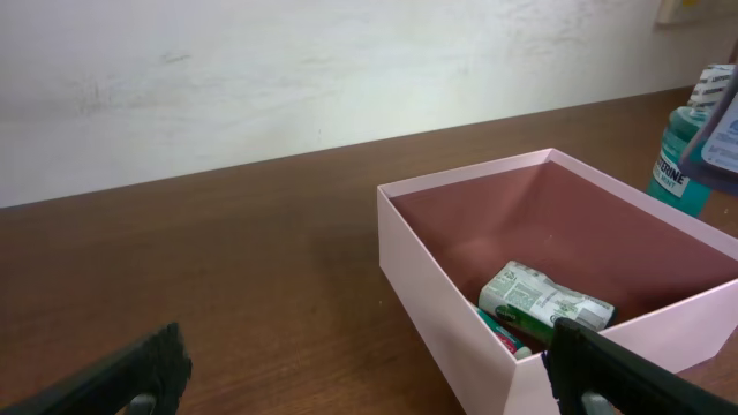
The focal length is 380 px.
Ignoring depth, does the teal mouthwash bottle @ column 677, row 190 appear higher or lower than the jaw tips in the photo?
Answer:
higher
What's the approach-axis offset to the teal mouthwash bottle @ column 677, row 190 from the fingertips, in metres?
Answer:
0.250
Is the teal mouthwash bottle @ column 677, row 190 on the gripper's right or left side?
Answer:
right
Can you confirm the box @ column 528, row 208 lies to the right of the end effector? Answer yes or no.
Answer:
yes
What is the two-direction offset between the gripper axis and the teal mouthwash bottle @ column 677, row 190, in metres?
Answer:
0.289 right / 0.066 down
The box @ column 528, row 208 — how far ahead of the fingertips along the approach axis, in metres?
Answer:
0.291
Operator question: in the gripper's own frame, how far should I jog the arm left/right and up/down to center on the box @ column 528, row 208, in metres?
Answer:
0.170 right / 0.104 down
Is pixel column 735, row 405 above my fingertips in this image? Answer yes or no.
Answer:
no
